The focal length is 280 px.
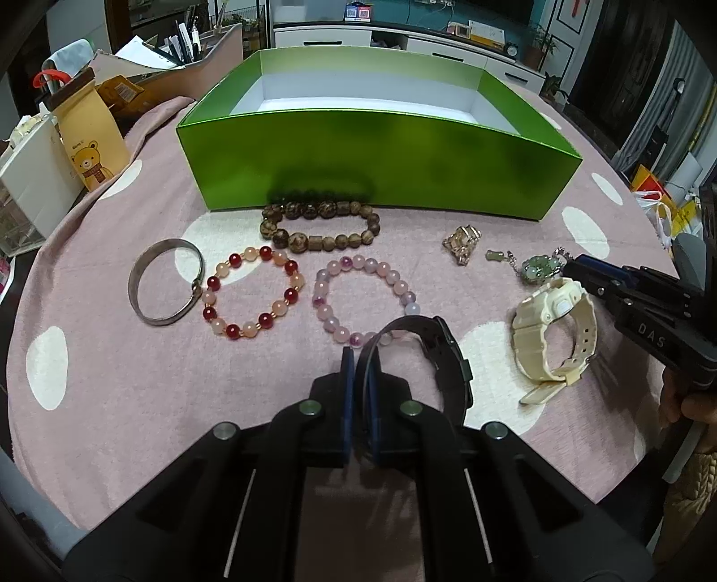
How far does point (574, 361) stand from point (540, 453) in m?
0.062

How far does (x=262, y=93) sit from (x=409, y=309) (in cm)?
30.2

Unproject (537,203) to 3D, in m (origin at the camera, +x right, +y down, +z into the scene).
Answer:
(0.145, -0.065, 0.183)

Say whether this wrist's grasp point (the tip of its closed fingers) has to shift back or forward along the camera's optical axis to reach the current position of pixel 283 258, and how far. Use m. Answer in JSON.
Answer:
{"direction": "forward", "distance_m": 0.026}

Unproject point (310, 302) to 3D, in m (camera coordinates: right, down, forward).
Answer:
(-0.026, 0.010, 0.149)

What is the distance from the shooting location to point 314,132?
13.3 cm

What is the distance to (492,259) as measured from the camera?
0.575 ft

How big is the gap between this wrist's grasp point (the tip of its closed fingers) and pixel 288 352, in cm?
3.6

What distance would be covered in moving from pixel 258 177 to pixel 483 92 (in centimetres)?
29.1

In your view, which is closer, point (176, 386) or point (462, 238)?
point (176, 386)

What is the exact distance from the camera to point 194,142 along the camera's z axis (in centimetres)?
12.6

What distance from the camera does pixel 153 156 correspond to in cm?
21.7

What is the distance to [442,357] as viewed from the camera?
0.130m

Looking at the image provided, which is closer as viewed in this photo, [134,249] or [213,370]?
[213,370]

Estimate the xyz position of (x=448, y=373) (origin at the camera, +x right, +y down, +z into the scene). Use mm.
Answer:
(44, 44, 127)

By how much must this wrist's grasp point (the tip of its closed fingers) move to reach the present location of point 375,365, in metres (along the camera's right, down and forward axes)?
(0.007, -0.003, -0.027)

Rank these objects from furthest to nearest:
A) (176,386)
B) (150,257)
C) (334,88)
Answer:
(334,88) → (150,257) → (176,386)

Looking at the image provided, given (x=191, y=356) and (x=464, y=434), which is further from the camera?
(x=191, y=356)

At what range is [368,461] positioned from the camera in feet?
0.358

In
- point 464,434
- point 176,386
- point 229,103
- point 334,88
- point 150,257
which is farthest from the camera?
point 334,88

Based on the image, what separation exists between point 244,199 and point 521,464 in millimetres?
200

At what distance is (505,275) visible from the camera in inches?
6.66

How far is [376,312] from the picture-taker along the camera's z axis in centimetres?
14.9

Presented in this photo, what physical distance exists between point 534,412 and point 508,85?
676 millimetres

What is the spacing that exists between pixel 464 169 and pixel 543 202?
0.085 m

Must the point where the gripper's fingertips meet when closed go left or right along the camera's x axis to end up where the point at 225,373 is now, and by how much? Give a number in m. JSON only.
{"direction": "left", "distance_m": 0.068}

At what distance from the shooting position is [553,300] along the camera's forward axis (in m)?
0.119
